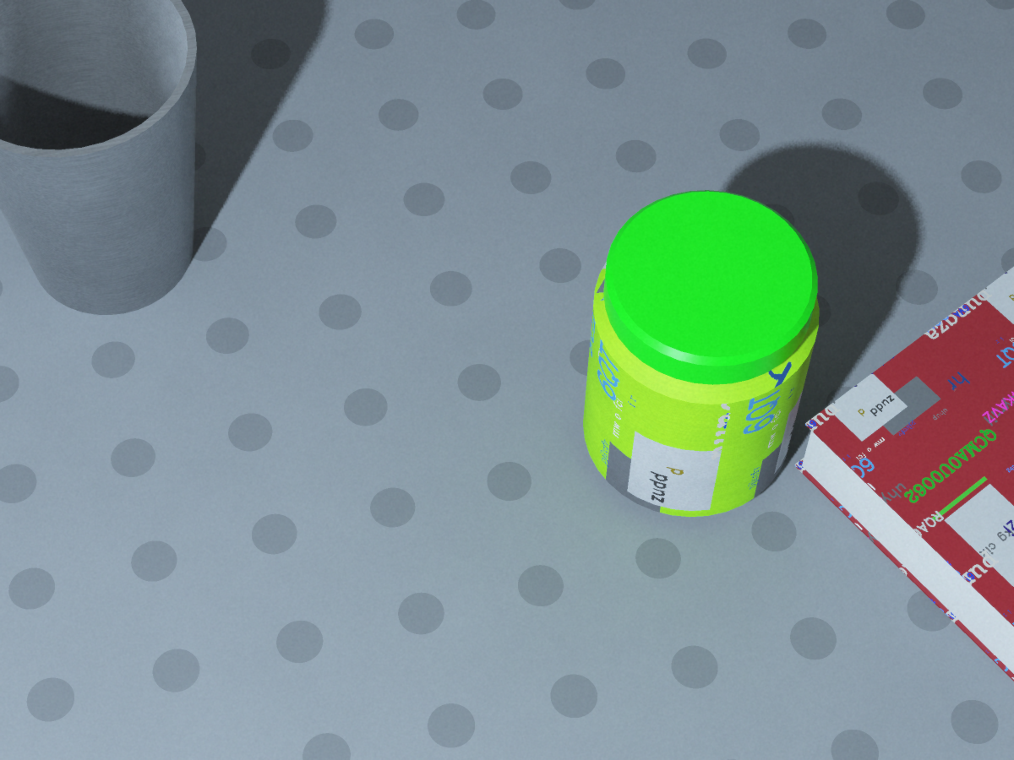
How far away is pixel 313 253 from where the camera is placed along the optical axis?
0.816 metres

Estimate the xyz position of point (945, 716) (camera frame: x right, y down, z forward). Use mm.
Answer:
(144, 111, 724)

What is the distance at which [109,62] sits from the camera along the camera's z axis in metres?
0.778

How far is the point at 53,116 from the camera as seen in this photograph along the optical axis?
79.2cm

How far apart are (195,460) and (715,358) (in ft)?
0.655

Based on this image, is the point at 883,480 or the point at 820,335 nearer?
the point at 883,480

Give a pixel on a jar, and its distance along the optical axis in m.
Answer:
(699,352), 0.677 m

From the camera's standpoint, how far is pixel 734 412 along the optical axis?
696mm

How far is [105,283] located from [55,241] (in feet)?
0.105

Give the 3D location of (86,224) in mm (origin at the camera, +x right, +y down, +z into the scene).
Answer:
(-141, -52, 740)

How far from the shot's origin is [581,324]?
2.631 feet

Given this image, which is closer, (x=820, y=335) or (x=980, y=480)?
(x=980, y=480)

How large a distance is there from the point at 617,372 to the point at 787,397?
0.056 metres

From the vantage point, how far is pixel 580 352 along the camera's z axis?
2.610 ft

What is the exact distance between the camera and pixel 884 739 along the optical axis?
0.720 metres

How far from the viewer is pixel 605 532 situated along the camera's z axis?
0.758 m

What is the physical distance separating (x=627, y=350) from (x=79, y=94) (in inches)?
9.13
